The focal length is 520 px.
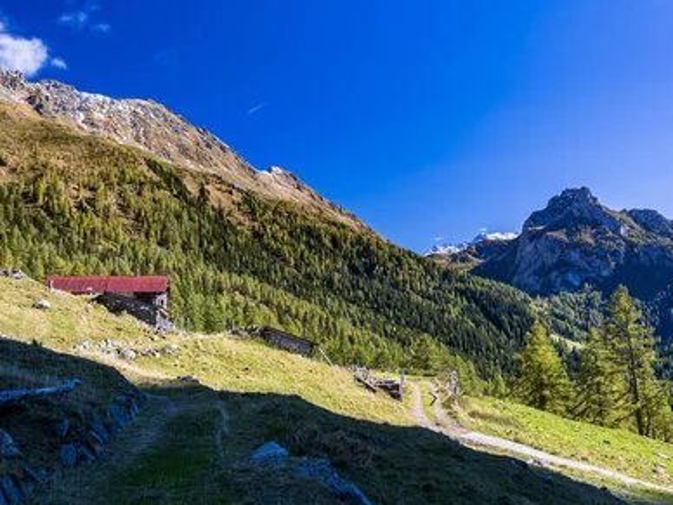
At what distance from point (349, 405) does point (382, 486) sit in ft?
77.6

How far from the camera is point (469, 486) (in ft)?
52.5

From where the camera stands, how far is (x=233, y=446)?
17.4 meters

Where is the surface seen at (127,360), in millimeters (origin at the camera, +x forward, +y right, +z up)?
(37731, -14207, -7339)

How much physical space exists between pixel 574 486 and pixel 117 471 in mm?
17897

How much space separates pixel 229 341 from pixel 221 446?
118ft

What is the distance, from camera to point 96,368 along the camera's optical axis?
89.3ft

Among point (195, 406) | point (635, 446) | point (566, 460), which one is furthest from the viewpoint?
point (635, 446)

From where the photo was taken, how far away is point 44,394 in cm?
1694

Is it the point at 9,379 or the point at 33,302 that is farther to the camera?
the point at 33,302

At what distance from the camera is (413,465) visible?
17711 millimetres

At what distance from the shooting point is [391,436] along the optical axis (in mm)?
23099

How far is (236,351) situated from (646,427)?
1919 inches

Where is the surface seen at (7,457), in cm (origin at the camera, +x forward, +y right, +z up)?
(1236, -712, -445)

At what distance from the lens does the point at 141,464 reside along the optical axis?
15292 mm

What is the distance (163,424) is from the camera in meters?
21.2

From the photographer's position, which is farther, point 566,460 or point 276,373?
point 276,373

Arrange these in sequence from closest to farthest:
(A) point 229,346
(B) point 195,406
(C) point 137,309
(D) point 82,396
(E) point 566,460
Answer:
1. (D) point 82,396
2. (B) point 195,406
3. (E) point 566,460
4. (A) point 229,346
5. (C) point 137,309

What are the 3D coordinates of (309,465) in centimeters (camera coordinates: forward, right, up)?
(1356, -62, -536)

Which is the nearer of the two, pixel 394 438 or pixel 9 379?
pixel 9 379

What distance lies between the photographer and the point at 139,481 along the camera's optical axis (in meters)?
13.5

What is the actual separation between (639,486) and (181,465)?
2602cm

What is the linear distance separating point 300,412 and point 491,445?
16605 mm
